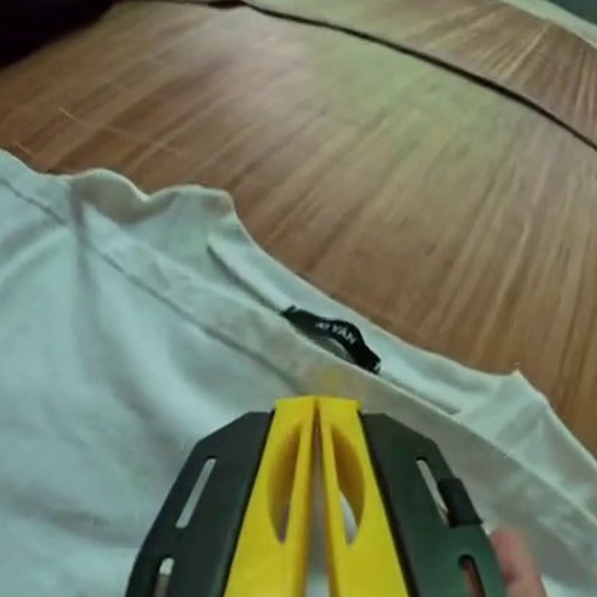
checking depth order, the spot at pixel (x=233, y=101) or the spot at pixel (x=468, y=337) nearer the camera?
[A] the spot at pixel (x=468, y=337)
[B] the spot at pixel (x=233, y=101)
[A] the spot at pixel (x=468, y=337)
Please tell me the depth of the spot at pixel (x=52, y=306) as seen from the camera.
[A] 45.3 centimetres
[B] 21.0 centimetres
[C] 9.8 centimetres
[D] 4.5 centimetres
[B] 21.0 centimetres
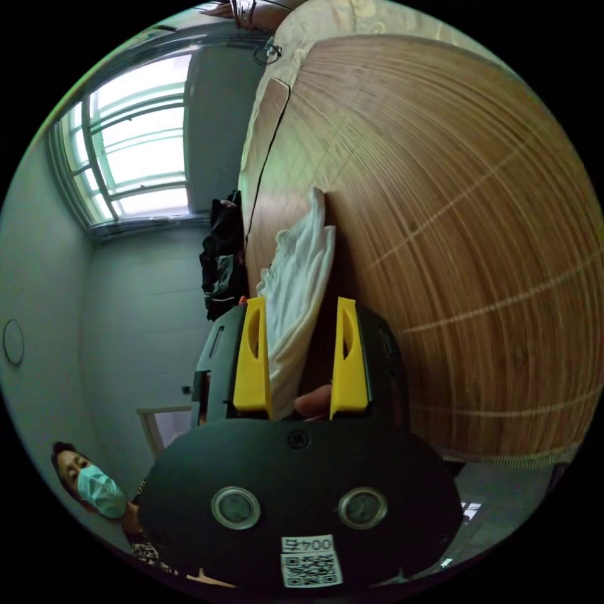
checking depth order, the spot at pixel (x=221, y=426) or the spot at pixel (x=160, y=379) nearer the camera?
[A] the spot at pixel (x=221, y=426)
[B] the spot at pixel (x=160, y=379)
[A] the spot at pixel (x=221, y=426)
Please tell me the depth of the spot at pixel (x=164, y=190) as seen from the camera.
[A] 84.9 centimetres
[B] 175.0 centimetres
[B] 175.0 centimetres
